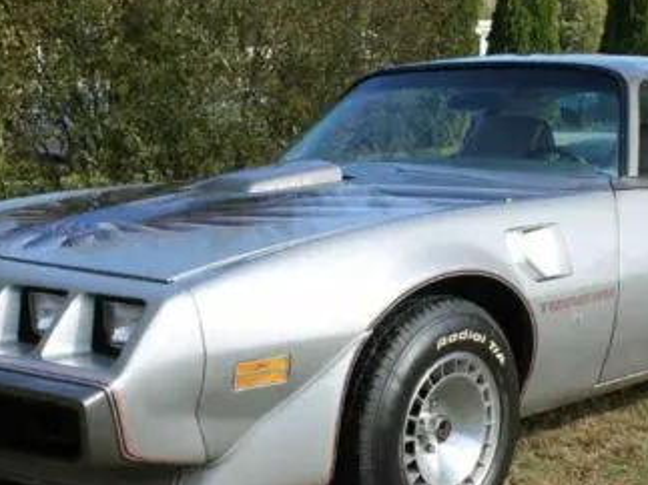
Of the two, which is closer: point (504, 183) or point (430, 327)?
point (430, 327)

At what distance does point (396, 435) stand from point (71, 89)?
6.20 metres

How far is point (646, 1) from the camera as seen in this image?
2595 cm

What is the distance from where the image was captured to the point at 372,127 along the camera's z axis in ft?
16.8

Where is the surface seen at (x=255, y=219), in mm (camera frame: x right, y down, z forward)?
(-201, -67, 3835)

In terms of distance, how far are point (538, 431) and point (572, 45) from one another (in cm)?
3091

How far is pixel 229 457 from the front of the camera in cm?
335

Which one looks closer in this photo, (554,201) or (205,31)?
(554,201)

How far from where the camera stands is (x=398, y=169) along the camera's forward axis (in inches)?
186

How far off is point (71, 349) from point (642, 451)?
7.92 feet

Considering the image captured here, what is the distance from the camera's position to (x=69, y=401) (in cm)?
308

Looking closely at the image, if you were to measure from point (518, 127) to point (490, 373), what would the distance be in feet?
4.04

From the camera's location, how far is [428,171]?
4641 millimetres

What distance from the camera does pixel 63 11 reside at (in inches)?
354

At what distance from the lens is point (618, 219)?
170 inches

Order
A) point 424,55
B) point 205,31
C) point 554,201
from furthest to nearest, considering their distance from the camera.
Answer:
point 424,55
point 205,31
point 554,201

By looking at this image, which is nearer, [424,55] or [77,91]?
[77,91]

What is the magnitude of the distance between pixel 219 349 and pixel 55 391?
410mm

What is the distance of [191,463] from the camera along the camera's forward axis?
10.7 feet

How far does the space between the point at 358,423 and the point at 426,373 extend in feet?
0.87

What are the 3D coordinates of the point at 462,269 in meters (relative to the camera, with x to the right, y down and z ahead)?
(0.40, 0.08, 3.76)

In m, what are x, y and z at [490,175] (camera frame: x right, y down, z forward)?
(0.59, -0.24, 4.57)

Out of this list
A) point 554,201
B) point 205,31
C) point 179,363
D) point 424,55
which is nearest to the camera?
point 179,363
